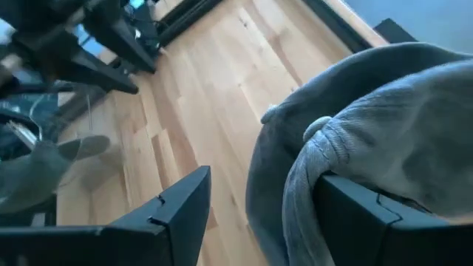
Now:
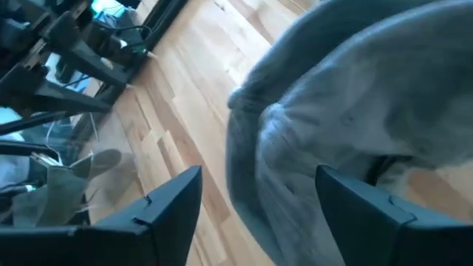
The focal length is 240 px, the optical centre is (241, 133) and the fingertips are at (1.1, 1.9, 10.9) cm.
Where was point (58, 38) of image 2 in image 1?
[104, 12]
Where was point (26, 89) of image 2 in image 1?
[65, 54]
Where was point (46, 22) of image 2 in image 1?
out of view
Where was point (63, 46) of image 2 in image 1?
[106, 20]
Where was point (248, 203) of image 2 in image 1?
[261, 218]
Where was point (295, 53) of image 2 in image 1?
[338, 85]
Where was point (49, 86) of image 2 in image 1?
[85, 56]
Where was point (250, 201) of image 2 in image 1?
[265, 216]
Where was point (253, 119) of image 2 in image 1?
[279, 139]
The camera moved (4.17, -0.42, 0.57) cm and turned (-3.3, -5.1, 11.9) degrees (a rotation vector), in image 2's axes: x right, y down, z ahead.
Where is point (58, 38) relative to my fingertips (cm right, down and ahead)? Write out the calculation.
Match in image 1: (104, 12)
Lens distortion: small
Corrected for the turn = (104, 12) rotated by (3.3, 5.1, -11.9) degrees = (105, 29)
Parallax in x = 105 - 58 = 47 px
Pixels from centre = 105 - 241 = -136 px
Depth = (focal length · move right - pixels from centre · move ahead) / parallax = (240 · 4.17 - (-136) · 0.57) / 47 = (1000.8 - (-77.52)) / 47 = 1078.32 / 47 = 22.9 cm
Right of the camera ≈ -17.7 cm
Down from the camera ≈ -9.3 cm
From the fingertips = (right, down, depth) - fingertips = (-17.7, -9.3, 22.9) - (1.1, 1.9, 10.9) = (-18.8, -11.2, 12.0) cm
Between the fingers? no
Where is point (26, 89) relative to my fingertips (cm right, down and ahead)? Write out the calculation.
Match in image 1: (65, 54)
Lens distortion: small
Corrected for the turn = (65, 54) rotated by (3.3, 5.1, -11.9) degrees = (80, 78)
Parallax in x = 80 - 26 = 54 px
Pixels from centre = 80 - 241 = -161 px
Depth = (focal length · move right - pixels from centre · move ahead) / parallax = (240 · 4.17 - (-161) · 0.57) / 54 = (1000.8 - (-91.77)) / 54 = 1092.57 / 54 = 20.2 cm
Right of the camera ≈ -18.4 cm
Down from the camera ≈ -3.8 cm
From the fingertips = (right, down, depth) - fingertips = (-18.4, -3.8, 20.2) - (1.1, 1.9, 10.9) = (-19.5, -5.7, 9.3) cm
Between the fingers? no
